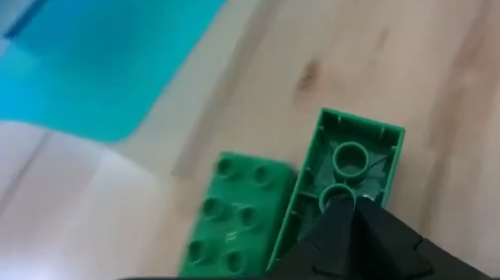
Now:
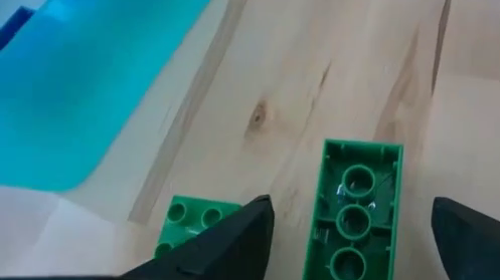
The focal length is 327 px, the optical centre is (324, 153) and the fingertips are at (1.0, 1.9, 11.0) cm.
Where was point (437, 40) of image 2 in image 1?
out of view
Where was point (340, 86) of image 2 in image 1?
[400, 48]
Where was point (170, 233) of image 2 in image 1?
[219, 188]
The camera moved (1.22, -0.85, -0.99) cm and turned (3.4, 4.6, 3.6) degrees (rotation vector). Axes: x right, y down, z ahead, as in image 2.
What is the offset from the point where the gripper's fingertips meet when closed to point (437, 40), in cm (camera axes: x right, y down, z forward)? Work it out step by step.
Same point in image 1: out of view, so can't triangulate
Estimated depth ≈ 16.9 cm
Right of the camera = (x − centre x) × depth / focal length = (437 − 324) × 16.9 / 327 = 5.8 cm
Down from the camera = (y − centre y) × depth / focal length = (40 − 153) × 16.9 / 327 = -5.8 cm
From the fingertips = (right, down, depth) − fingertips = (5.8, -5.8, 16.9) − (1.0, 1.9, 11.0) = (4.8, -7.7, 5.9) cm
Between the fingers? no
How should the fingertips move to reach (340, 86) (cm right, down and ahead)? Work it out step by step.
Same point in image 1: (400, 48)
Lens distortion: small
With the camera's turn undone = (400, 48) rotated by (-3.4, -4.6, -3.6) degrees = (366, 67)
Parallax in x = 366 − 340 = 26 px
Pixels from centre = 366 − 324 = 42 px
Depth = (focal length × move right − pixels from centre × move ahead) / parallax = (327 × 1.22 − 42 × (-0.99)) / 26 = (398.94 − (-41.58)) / 26 = 440.52 / 26 = 16.9 cm
Right of the camera = (x − centre x) × depth / focal length = (340 − 324) × 16.9 / 327 = 0.8 cm
Down from the camera = (y − centre y) × depth / focal length = (86 − 153) × 16.9 / 327 = -3.5 cm
From the fingertips = (right, down, depth) − fingertips = (0.8, -3.5, 16.9) − (1.0, 1.9, 11.0) = (-0.2, -5.4, 5.9) cm
Between the fingers? no
